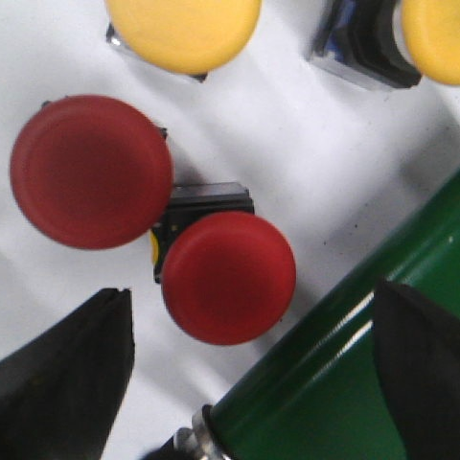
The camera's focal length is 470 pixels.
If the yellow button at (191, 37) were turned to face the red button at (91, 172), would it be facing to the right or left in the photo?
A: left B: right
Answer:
A: left
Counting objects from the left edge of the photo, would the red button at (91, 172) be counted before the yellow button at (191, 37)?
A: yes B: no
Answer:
A: yes
